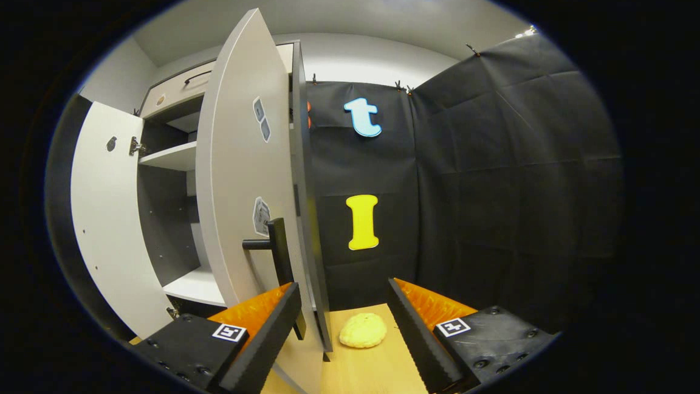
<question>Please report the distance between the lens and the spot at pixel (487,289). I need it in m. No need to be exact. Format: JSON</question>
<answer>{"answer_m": 0.61}</answer>
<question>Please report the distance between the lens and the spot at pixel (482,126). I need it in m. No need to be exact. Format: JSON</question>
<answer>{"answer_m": 0.63}</answer>
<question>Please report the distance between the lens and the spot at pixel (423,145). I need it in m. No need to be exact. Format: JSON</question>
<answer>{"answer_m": 1.04}</answer>
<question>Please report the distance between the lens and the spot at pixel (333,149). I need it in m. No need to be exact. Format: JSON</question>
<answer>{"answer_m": 0.98}</answer>
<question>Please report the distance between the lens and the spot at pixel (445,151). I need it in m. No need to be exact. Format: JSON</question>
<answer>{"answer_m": 0.88}</answer>
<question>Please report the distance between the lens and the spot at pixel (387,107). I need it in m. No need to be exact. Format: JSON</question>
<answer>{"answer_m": 1.07}</answer>
